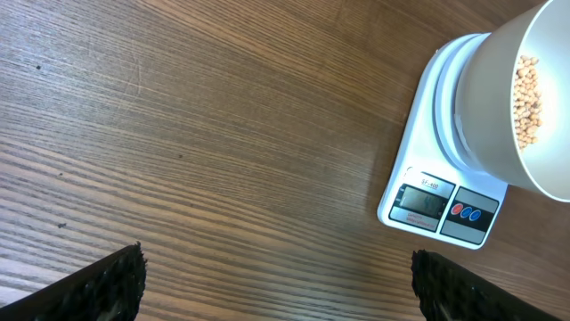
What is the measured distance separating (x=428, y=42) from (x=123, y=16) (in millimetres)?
286

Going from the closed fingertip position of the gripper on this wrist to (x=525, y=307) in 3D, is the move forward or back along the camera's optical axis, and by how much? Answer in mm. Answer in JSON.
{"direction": "back", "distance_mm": 34}

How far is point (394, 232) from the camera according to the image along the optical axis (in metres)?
0.304

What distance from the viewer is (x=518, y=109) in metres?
0.289

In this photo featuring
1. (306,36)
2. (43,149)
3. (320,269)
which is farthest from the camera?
(320,269)

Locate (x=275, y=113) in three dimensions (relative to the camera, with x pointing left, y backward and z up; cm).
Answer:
(0.9, -25.3, 4.1)

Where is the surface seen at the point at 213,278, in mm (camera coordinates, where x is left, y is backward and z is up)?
(61, -244, -99)

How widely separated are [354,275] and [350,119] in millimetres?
155

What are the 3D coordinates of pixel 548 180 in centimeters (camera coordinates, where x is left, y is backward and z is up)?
(-24.1, -26.2, -1.8)

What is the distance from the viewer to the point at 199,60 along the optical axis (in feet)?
0.751

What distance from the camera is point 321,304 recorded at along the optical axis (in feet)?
0.921

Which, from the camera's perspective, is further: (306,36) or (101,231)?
(306,36)

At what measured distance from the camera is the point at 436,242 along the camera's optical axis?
325 mm

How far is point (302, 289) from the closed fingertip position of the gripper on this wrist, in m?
0.199

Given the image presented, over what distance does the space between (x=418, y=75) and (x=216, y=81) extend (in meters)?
0.207

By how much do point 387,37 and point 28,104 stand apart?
0.303 m

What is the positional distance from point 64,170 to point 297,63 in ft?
0.654

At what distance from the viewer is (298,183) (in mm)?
264

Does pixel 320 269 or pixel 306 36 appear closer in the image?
pixel 306 36

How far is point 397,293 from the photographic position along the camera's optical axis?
1.023 feet

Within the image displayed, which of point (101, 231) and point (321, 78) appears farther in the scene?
point (321, 78)

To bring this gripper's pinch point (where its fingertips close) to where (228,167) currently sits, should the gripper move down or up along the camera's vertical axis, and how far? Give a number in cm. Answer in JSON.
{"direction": "up", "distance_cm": 2.9}

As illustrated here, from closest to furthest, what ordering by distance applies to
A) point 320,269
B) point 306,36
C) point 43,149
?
point 43,149 → point 306,36 → point 320,269

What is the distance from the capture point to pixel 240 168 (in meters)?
0.245

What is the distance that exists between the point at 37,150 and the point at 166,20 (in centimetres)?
12.9

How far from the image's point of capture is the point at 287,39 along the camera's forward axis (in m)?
0.251

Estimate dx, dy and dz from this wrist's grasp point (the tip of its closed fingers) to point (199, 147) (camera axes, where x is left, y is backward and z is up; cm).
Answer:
(6.8, -13.8, 4.5)
